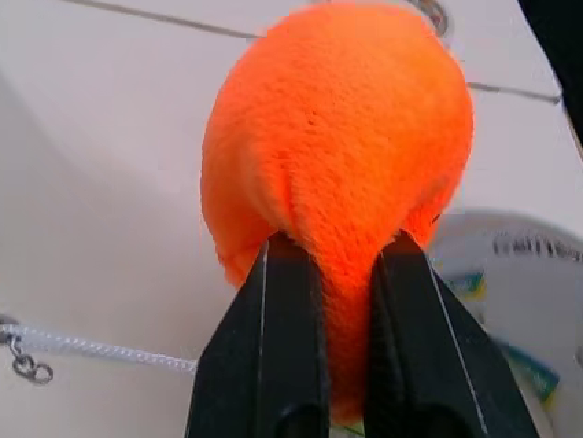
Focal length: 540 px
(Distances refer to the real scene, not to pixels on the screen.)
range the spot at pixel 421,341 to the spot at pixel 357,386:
1.5 cm
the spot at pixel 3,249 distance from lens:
18.9 cm
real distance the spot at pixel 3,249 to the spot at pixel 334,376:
15.6 cm
